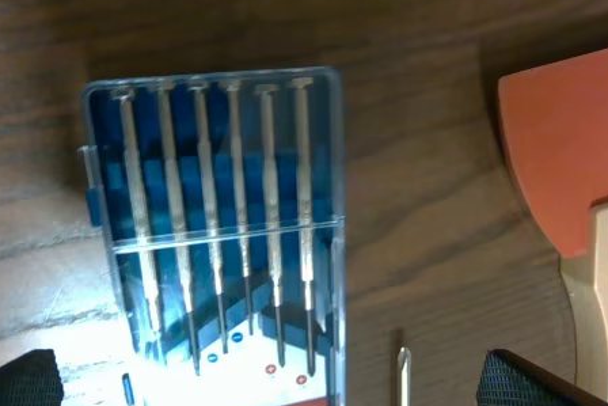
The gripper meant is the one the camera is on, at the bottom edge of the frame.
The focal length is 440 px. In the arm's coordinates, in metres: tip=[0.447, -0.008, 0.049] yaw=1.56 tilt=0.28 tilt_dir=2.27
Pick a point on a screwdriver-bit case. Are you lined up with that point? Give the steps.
Screwdriver-bit case: pixel (213, 254)
Where the gripper would land: (232, 292)
Gap right in the image ≈ -0.006 m
Gap up in the image ≈ 0.014 m
Image right, in the arm's axes = (cos(yaw), sin(yaw)) = (cos(1.56), sin(1.56)) = (0.011, 1.000)
Image up, in the arm's axes = (-sin(yaw), cos(yaw)) = (-1.000, 0.011)
Move = gap right × image right + gap up × image up = -0.006 × (0.011, 1.000) + 0.014 × (-1.000, 0.011) = (-0.014, -0.006) m
Goal = tip + move = (0.447, -0.008) + (-0.014, -0.006) = (0.433, -0.014) m
Length of the move = √((-0.014)² + (-0.006)²) = 0.015 m
Lined up (within 0.02 m)? 0.015 < 0.02, so yes
